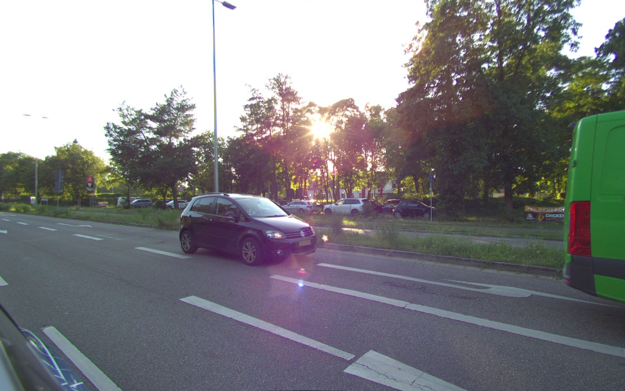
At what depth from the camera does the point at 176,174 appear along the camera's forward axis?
40.3 metres

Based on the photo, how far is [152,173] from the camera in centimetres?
3556

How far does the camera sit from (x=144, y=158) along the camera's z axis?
124 ft

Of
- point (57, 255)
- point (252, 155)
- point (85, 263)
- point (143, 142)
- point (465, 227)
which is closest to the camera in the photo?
point (85, 263)

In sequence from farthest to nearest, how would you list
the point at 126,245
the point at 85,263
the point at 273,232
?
the point at 126,245 → the point at 85,263 → the point at 273,232

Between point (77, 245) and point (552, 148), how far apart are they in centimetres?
2387

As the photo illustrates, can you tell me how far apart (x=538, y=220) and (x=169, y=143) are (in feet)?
124

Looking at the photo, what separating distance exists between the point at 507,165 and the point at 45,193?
3603 inches

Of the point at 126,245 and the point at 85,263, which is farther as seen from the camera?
the point at 126,245

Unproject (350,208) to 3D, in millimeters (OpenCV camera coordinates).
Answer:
(4021, 1255, 30353)

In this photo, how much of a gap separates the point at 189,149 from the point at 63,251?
3591cm

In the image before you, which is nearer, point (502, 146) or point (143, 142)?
point (502, 146)

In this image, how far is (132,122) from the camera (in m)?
37.5

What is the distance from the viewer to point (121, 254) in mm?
8732

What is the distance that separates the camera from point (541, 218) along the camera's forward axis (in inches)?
815

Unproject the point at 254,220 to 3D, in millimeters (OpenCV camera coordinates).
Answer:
(-1231, 588, 7474)

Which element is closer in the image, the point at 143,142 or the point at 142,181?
the point at 142,181

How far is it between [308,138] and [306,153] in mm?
2187

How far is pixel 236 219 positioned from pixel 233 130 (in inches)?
2025

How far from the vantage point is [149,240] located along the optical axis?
11.6 meters

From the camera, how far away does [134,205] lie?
55.6 m

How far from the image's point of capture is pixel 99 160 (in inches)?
2928

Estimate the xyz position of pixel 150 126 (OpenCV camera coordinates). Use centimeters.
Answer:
(-1944, -817, 4008)
